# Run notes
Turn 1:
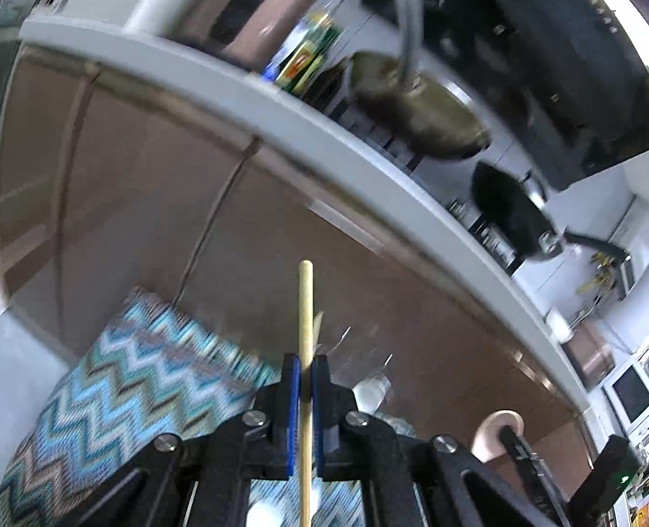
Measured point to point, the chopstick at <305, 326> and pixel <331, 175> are 20.7 centimeters apart.
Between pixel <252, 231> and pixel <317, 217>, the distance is 7.8 centimeters.
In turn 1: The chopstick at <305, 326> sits 11.7 centimeters from the camera.
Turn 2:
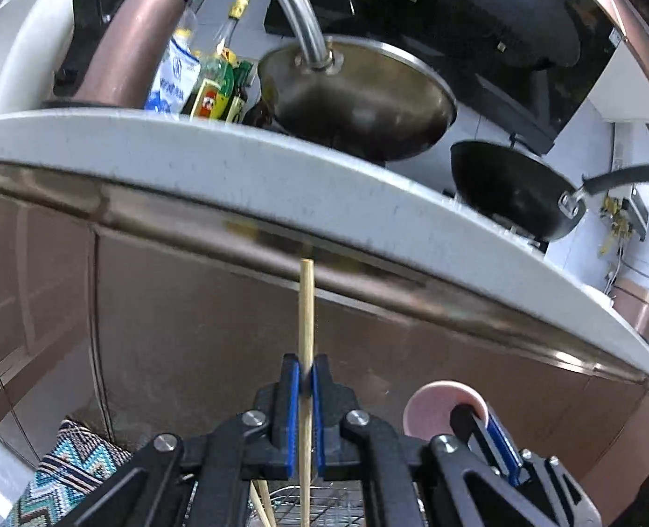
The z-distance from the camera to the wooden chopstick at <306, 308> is 12.1 centimeters.
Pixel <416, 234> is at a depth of 16.3 centimeters.
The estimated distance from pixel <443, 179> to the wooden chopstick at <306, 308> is 73.7 centimeters.
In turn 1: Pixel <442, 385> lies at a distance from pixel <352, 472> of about 47.4 centimeters.
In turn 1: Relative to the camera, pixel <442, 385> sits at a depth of 45.7 centimeters.
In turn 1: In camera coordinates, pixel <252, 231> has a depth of 32.7 centimeters.
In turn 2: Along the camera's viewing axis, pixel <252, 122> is 59.3 centimeters out.
